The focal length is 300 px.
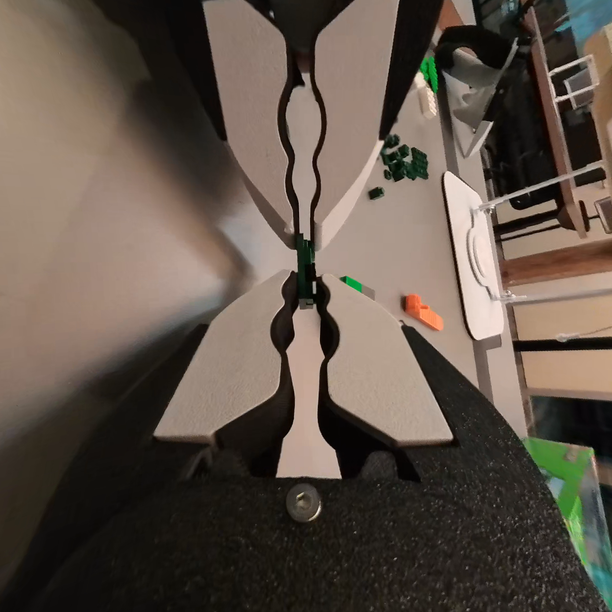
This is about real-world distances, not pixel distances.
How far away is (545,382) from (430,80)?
3.72m

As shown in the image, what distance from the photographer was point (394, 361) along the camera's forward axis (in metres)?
0.08

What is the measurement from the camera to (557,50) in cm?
320.7

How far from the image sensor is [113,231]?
0.12 meters

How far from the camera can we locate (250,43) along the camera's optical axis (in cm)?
9.9

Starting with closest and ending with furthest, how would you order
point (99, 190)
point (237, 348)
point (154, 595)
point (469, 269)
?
point (154, 595) < point (237, 348) < point (99, 190) < point (469, 269)

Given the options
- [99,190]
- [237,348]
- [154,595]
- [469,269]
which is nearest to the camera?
[154,595]

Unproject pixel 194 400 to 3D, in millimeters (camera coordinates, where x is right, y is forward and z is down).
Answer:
(-27, 71, 22)

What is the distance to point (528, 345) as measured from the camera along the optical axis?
131.0cm

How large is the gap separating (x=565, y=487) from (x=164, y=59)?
0.48 metres

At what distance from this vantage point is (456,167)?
0.43 metres

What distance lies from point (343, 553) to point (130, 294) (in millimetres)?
112

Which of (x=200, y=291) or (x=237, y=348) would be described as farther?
(x=200, y=291)

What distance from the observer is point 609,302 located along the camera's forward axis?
108.45 inches

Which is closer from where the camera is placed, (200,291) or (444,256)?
(200,291)

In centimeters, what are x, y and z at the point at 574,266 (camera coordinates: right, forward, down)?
(173.7, 190.4, -26.7)

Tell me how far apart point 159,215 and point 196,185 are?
2.6cm

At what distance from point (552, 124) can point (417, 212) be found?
5.073 ft

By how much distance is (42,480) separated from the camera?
0.307 ft

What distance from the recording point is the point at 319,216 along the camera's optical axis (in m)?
0.13

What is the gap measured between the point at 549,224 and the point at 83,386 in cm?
399.4

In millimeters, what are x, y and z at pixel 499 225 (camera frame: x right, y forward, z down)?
(1149, 1740, -487)
